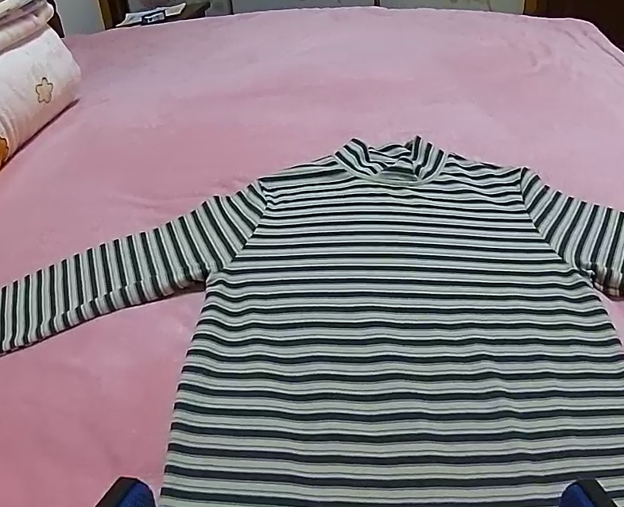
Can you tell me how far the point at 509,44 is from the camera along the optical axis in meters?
1.179

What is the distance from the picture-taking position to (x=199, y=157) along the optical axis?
772mm

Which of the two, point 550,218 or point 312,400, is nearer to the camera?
point 312,400

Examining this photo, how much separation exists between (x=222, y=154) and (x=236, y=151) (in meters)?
0.022

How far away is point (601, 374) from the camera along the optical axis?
0.387m

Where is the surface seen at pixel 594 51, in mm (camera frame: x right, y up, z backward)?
(770, 618, -1148)

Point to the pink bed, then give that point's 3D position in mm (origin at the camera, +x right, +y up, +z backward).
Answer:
(354, 78), at (84, 375, -994)

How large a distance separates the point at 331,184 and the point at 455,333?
287mm

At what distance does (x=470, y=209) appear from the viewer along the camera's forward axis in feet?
1.955

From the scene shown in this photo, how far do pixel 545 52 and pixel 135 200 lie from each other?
1061 mm

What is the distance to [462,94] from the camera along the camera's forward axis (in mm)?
894

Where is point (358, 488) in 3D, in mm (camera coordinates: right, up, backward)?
(34, -176, -339)

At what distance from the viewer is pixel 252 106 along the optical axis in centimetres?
91.8

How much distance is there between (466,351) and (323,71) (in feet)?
2.621

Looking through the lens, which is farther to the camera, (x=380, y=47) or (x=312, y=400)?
(x=380, y=47)

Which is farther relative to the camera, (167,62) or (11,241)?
(167,62)

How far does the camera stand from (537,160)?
2.250 ft

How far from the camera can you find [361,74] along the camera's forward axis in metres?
1.014
